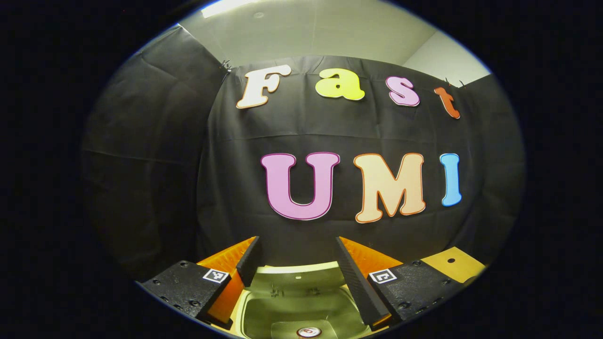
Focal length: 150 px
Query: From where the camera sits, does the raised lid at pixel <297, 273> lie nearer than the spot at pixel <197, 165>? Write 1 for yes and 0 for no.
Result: 1
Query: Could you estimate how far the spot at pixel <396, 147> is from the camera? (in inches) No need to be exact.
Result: 20
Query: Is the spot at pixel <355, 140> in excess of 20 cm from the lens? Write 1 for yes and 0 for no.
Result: 1
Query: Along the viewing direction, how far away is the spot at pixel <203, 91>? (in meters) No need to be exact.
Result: 0.52
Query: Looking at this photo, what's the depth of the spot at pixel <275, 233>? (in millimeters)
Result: 586
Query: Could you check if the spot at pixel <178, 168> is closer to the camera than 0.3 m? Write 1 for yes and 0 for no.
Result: 0
